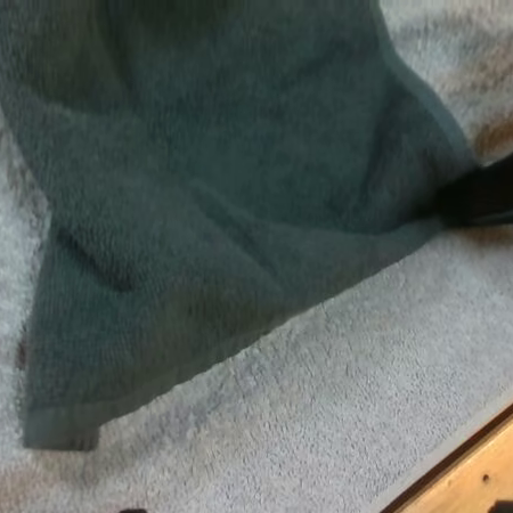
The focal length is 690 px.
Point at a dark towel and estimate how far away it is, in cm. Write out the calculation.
Pixel: (235, 156)
Endpoints: (53, 221), (461, 174)
Apparent span = sqrt((461 - 53)^2 + (221 - 174)^2) = 411 px
True span ≈ 20.6 cm
Distance from the camera = focal length * true span / apparent span = 690 * 20.6 / 411 = 34.6 cm
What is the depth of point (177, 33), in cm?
33.0
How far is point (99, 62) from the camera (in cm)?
30.6
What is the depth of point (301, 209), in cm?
35.0
